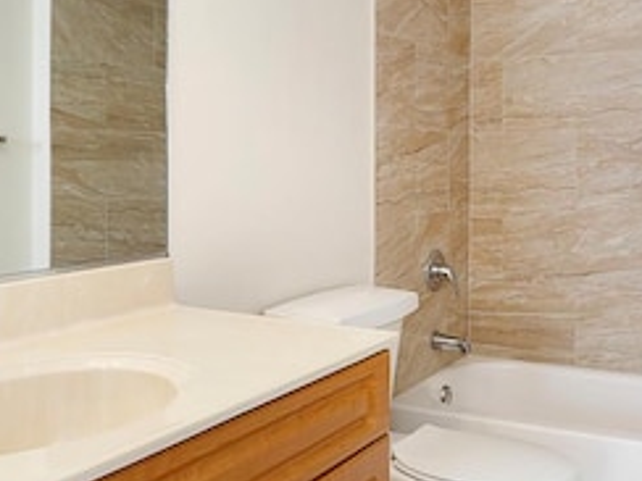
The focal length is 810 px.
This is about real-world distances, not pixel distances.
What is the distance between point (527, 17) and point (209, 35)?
169cm

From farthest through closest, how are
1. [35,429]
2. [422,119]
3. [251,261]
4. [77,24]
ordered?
[422,119], [251,261], [77,24], [35,429]

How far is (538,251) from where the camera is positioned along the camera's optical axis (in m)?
3.16

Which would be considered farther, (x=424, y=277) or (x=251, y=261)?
(x=424, y=277)

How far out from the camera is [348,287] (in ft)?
7.60

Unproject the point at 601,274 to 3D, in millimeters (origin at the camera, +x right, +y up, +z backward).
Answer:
(1077, -127, -3041)

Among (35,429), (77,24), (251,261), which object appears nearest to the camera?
(35,429)

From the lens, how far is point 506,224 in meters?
3.21

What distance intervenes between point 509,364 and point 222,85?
170 cm

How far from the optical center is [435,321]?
9.86ft

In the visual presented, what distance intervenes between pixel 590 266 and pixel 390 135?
1012 millimetres

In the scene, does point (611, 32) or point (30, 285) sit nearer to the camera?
point (30, 285)

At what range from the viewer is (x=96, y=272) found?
5.21ft

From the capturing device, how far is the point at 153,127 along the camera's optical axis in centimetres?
173

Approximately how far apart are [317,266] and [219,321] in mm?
700

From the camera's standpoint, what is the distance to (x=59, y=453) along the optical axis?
0.95m

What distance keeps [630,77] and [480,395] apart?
1.32 meters

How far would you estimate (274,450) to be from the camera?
1201 mm

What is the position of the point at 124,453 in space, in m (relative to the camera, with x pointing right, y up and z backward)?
(-0.21, -0.23, -0.95)

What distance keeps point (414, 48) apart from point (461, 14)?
48 cm

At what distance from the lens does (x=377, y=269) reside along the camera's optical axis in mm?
2582

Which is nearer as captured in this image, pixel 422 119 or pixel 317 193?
pixel 317 193

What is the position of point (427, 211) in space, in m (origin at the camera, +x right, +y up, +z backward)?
(0.39, 0.11, -2.92)
